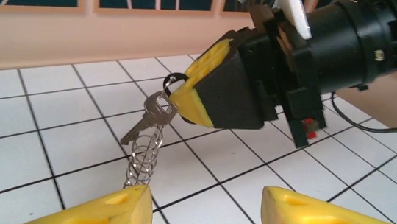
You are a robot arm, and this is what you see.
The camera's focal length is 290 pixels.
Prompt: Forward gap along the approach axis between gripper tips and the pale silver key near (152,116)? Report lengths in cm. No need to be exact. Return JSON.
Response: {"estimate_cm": 12}

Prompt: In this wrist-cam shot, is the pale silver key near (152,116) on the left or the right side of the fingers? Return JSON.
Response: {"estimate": "left"}

